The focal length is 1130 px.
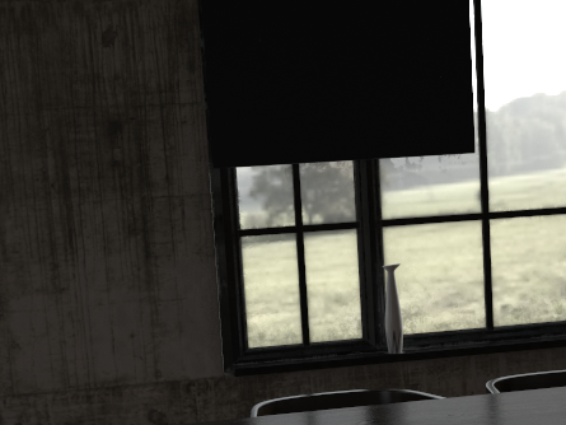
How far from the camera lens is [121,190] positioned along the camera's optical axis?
493cm

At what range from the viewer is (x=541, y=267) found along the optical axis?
5410 mm

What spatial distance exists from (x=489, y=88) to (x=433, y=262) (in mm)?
843

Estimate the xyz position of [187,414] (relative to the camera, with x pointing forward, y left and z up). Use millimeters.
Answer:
(4979, 428, -899)

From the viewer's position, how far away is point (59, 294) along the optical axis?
192 inches

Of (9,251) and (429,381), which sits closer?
(9,251)

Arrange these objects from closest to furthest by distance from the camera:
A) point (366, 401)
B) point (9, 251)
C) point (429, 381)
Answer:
point (366, 401) → point (9, 251) → point (429, 381)

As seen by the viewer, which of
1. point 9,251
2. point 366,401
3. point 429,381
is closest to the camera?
point 366,401

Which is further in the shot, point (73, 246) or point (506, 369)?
point (506, 369)

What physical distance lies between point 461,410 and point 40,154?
7.21 ft

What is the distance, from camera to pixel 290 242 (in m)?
5.18

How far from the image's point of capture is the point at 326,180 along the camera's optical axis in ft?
17.1

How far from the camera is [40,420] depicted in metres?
4.86

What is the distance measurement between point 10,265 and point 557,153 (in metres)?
2.58

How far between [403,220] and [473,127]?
52cm

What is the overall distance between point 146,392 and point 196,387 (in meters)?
0.22

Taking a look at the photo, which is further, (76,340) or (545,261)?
(545,261)

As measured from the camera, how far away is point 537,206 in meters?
5.41

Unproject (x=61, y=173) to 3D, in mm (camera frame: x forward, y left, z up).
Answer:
(4886, 950, 163)

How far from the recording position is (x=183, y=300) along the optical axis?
498cm

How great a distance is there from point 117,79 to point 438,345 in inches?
74.6

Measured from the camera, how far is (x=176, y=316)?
196 inches

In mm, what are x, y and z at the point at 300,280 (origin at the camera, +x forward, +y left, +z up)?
(5178, -82, -313)
